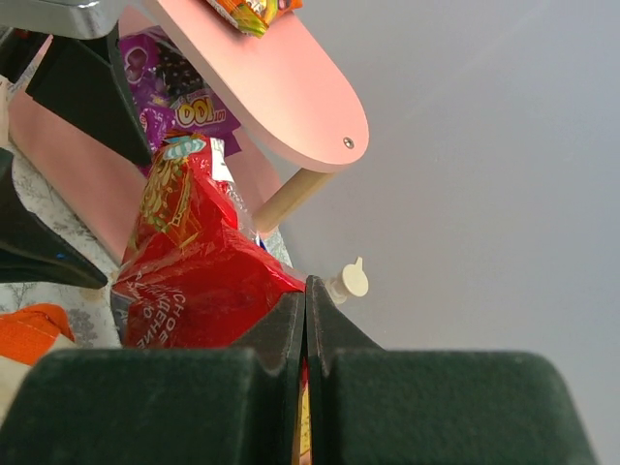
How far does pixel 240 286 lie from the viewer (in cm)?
15.2

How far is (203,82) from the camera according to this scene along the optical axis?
0.407m

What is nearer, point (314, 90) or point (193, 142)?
point (193, 142)

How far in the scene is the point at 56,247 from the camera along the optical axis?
0.557 feet

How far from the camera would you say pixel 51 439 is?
0.096ft

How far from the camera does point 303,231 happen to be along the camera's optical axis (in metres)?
0.747

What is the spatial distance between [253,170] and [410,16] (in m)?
0.321

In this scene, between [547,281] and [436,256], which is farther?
[436,256]

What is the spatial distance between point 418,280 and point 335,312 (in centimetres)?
51.4

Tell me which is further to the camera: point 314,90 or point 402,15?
point 402,15

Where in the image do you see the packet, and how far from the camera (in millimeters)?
[194,281], 163 millimeters

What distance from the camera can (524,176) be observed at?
474 mm

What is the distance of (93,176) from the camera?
552 millimetres

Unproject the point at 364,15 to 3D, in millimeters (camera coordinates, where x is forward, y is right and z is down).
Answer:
(600, 86, -351)

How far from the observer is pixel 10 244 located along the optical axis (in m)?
0.145

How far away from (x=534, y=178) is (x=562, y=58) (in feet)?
0.453

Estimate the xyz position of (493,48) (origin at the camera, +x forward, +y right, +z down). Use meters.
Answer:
(0.481, 0.234, -0.240)

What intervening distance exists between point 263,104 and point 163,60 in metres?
0.157
